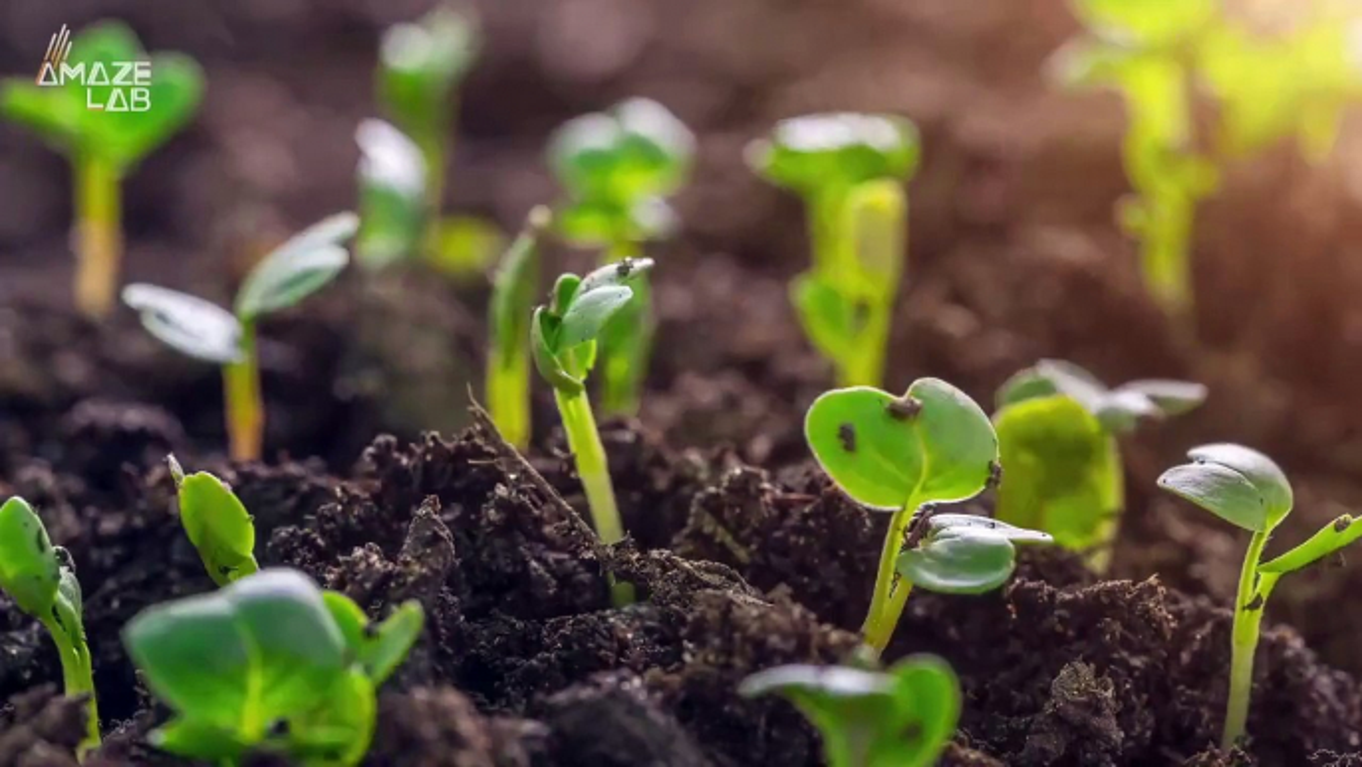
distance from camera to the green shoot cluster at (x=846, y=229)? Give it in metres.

0.381 metres

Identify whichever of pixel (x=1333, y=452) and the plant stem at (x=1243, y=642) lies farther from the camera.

pixel (x=1333, y=452)

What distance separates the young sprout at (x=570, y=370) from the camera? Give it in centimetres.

28.8 centimetres

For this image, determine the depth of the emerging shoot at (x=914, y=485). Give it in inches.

10.7 inches

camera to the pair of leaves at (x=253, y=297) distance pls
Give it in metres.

0.325 metres

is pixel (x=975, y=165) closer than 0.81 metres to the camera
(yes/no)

yes

